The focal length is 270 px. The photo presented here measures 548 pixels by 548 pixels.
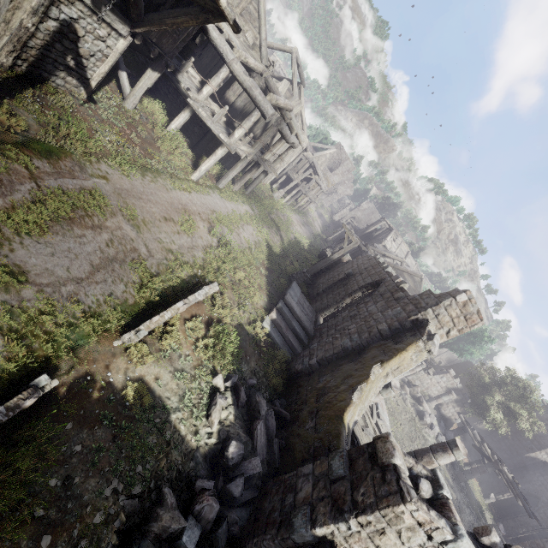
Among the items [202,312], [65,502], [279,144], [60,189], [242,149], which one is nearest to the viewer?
[65,502]

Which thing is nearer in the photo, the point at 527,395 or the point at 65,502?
the point at 65,502

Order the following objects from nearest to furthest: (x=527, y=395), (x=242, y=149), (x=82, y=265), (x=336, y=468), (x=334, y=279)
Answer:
(x=336, y=468) < (x=82, y=265) < (x=242, y=149) < (x=334, y=279) < (x=527, y=395)

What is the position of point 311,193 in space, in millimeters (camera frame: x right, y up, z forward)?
(5310, 11536, 39062)

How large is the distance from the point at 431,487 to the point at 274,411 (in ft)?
15.0

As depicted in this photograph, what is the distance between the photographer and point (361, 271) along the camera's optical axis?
684 inches

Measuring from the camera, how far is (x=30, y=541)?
146 inches

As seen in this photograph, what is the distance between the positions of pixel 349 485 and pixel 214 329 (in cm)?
510

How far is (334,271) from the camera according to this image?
22.0m

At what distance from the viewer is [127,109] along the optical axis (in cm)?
1156

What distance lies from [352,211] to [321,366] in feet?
239

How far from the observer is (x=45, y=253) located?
18.2 ft

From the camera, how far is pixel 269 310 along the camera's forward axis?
501 inches

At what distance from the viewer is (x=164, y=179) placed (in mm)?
10875

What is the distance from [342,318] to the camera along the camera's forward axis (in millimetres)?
13211

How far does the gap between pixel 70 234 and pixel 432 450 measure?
1131cm

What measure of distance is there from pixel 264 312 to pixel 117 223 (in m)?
6.58

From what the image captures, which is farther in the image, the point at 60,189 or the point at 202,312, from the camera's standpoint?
the point at 202,312

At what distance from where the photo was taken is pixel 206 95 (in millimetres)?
12656

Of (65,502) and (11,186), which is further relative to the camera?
(11,186)

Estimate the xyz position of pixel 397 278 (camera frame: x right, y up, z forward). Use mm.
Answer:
(5814, -221, 12875)

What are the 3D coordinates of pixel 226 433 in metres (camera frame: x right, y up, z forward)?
(-1.17, -3.92, 6.73)

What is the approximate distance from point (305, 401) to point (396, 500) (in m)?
4.72
